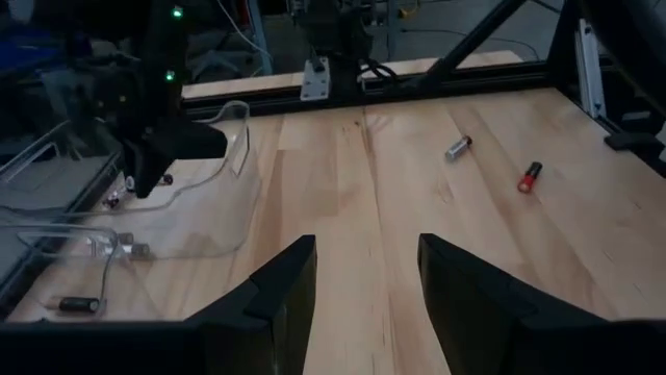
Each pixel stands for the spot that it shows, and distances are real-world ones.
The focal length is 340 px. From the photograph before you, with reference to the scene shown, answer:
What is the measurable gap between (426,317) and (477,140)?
29.4cm

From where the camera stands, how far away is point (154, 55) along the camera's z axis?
0.306 metres

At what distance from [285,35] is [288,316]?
3.779 m

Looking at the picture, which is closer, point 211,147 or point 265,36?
point 211,147

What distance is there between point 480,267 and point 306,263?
0.137 feet

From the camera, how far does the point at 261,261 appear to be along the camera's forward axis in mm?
359

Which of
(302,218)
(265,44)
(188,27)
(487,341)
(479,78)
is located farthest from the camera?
(265,44)

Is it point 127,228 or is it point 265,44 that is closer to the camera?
point 127,228

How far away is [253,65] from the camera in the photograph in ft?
10.431

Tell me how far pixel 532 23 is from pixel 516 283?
3.664 m

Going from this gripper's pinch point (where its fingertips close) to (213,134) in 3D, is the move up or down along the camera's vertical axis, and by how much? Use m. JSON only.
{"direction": "up", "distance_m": 0.072}

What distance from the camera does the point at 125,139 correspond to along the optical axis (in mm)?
332

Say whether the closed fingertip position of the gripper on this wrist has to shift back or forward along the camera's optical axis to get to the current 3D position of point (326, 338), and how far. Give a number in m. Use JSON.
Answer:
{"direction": "forward", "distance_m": 0.179}

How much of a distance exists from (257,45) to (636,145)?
304.6cm

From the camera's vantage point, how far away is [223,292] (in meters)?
0.335

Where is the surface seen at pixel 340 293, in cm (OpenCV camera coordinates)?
(0.5, 9.8, 32.1)

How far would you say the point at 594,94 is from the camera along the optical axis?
1.650 ft

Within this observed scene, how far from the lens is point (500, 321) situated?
0.204 ft

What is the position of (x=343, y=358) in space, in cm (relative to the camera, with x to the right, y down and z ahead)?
(0.7, 13.8, 27.4)

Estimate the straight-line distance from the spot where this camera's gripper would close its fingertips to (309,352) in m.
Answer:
0.210

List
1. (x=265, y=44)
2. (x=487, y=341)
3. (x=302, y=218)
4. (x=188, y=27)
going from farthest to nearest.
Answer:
1. (x=265, y=44)
2. (x=302, y=218)
3. (x=188, y=27)
4. (x=487, y=341)

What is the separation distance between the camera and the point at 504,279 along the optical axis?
0.073 meters

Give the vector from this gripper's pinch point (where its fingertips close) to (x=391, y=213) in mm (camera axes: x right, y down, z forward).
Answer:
(56, 7, 285)

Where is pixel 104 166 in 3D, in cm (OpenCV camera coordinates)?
(-34.8, -3.7, 50.4)

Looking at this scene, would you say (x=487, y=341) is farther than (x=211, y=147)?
No

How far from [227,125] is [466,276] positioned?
580mm

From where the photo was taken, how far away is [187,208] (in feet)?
1.436
